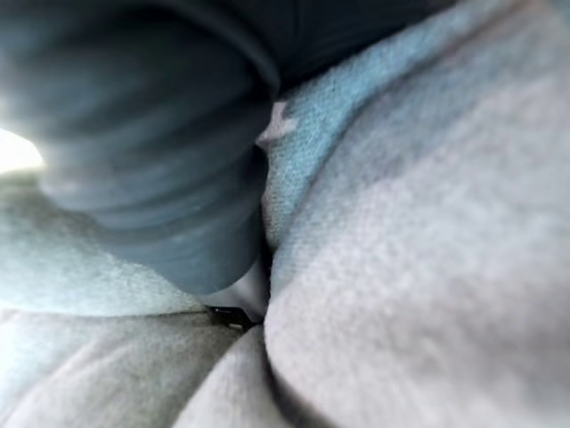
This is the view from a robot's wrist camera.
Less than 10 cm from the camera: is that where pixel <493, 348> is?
yes
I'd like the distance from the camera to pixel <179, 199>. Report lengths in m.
roughly 0.060 m
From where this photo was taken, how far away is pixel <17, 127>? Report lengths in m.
roughly 0.045 m
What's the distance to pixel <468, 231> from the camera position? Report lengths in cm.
roughly 6.5 cm
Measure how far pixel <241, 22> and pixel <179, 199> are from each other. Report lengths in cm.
roughly 3.6 cm
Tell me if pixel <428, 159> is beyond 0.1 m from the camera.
no
